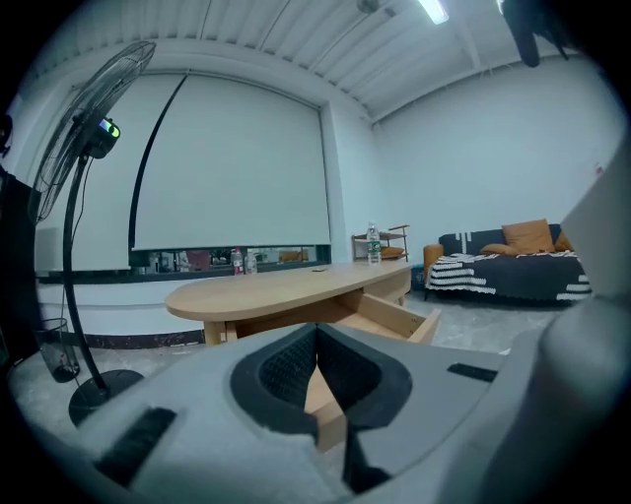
### How far is point (x=338, y=246) from where the picture was taken? Round it.
~1.6 meters

### Based on this photo, what's the distance between point (x=265, y=236) and the drawer at pixel (x=395, y=315)? Round it.
~1.2 meters

### Estimate the camera's range to point (x=415, y=157). Round it.
~1.7 meters

### From this vantage point, how far off is the drawer at pixel (x=395, y=315)? Round it.
~0.3 meters

### How far is point (x=265, y=236) from me, looking through this camera? Round it.
~1.2 meters

### How much distance separates the camera from point (x=189, y=337)? Round it.
~0.7 meters

### Between point (x=378, y=118) and point (x=257, y=264), which is further from where the shot was taken?
point (x=378, y=118)

### Judge whether point (x=244, y=243) lies more than 0.51 meters away from the camera. Answer yes or no.
yes

